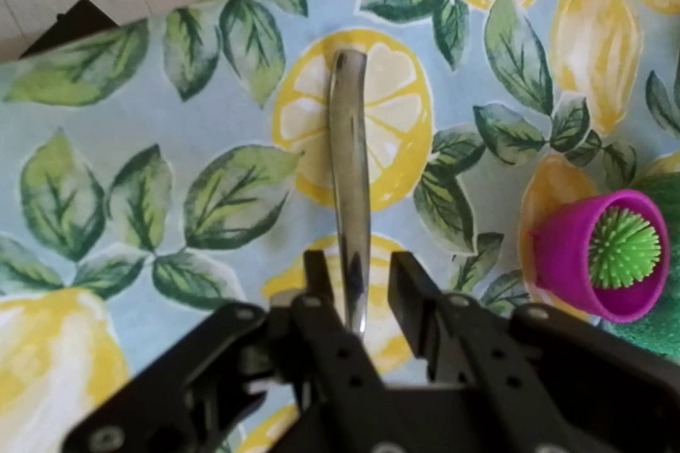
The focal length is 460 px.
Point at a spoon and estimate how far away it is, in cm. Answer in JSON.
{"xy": [352, 189], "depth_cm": 18.5}
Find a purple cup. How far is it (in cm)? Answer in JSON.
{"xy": [560, 258], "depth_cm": 21.0}
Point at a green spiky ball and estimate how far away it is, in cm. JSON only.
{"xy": [623, 248], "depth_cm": 20.7}
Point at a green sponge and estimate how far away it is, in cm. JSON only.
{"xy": [651, 336], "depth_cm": 23.4}
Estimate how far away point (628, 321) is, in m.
0.208
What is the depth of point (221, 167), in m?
0.174
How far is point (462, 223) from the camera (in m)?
0.216
